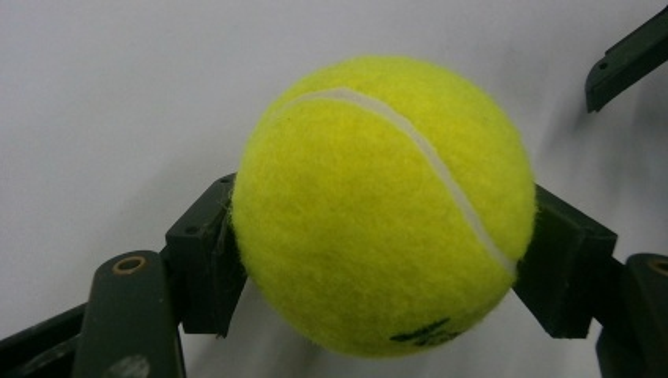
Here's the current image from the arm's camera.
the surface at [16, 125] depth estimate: 12.4 cm.
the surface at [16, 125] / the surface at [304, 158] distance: 13.7 cm.
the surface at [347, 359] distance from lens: 11.4 cm.
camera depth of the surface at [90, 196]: 11.9 cm.
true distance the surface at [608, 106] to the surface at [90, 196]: 25.1 cm.
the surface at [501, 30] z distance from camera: 19.5 cm.
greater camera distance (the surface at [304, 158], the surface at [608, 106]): The surface at [608, 106].
